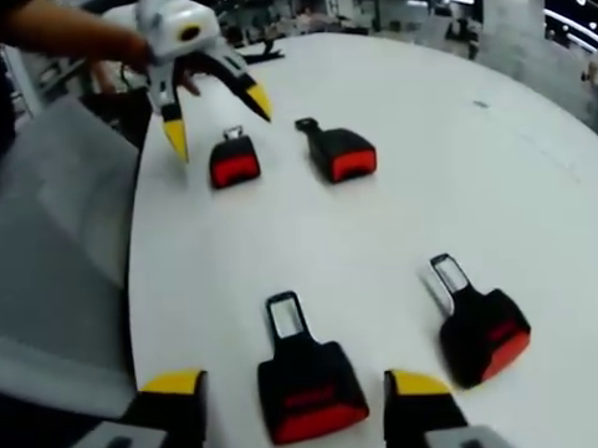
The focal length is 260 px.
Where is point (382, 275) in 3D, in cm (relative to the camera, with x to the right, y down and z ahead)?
(5.7, 3.4, 17.0)

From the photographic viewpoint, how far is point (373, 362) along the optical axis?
130 mm

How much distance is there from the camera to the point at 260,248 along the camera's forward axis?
0.201 metres

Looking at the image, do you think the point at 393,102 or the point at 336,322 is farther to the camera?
the point at 393,102

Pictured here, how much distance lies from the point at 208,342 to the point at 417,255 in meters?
0.158

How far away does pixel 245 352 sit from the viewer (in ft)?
0.473

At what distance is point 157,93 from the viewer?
235 mm

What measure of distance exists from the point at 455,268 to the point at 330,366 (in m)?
0.118

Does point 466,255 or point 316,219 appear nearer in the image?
point 466,255

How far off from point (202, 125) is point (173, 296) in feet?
1.129

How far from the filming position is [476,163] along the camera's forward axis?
0.821ft

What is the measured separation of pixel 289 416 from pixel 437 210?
19.4 centimetres

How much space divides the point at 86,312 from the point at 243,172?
197 millimetres

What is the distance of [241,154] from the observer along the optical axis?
25.1cm

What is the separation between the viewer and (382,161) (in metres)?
0.263

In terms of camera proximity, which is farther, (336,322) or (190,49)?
(190,49)

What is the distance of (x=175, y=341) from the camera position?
153 mm

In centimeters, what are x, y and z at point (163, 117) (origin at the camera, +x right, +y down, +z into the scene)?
(-14.4, -12.1, 24.2)

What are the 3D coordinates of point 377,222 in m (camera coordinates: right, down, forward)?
(0.063, -0.002, 0.204)

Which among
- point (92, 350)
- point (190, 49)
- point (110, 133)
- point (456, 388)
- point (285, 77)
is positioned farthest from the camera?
point (285, 77)

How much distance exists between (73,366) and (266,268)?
160mm

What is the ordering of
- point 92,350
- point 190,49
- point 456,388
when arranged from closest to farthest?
point 456,388 → point 92,350 → point 190,49

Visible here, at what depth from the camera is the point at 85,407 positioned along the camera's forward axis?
9.1 centimetres
